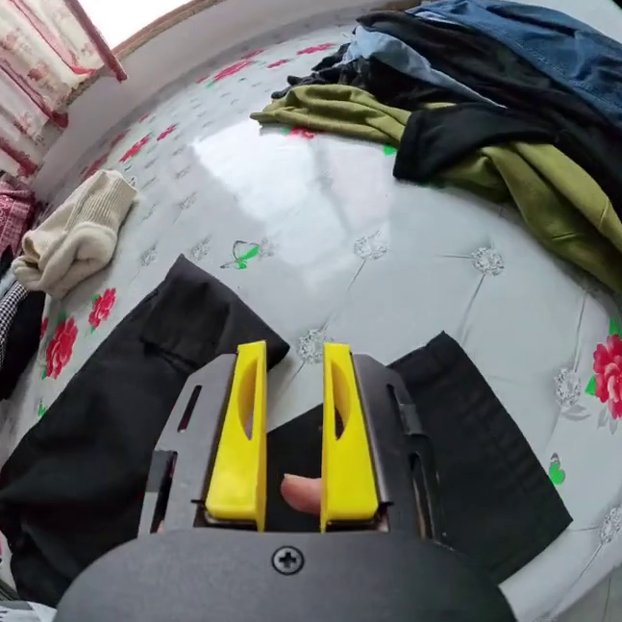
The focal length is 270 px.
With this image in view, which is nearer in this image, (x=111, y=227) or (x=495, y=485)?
(x=495, y=485)

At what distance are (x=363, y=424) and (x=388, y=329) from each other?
0.488 ft

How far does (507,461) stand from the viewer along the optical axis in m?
0.144

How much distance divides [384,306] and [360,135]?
0.274m

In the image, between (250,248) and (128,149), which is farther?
(128,149)

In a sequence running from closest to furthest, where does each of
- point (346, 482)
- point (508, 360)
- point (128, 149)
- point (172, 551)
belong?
point (172, 551) → point (346, 482) → point (508, 360) → point (128, 149)

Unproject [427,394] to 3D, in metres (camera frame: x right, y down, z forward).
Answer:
(0.087, 0.059, 0.183)

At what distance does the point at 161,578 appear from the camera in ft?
0.096

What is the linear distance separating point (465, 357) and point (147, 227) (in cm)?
49.7

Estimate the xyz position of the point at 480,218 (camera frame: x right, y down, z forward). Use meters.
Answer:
(0.172, -0.097, 0.241)

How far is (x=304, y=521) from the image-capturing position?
16.0 centimetres

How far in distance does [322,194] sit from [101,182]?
45.5 centimetres

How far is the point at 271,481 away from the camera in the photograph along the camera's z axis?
7.08 inches

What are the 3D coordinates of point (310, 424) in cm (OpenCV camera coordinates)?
(0.0, 8.7, 19.6)

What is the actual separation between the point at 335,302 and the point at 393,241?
84mm

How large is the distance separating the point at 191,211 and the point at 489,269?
0.398 m

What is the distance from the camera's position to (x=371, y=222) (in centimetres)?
27.3

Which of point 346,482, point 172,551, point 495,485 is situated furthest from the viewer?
point 495,485

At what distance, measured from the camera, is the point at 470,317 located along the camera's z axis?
0.203m

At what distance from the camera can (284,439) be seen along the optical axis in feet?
0.638

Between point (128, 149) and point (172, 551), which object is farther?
point (128, 149)

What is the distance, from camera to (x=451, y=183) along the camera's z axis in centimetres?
27.0

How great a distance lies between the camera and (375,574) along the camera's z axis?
0.115 feet
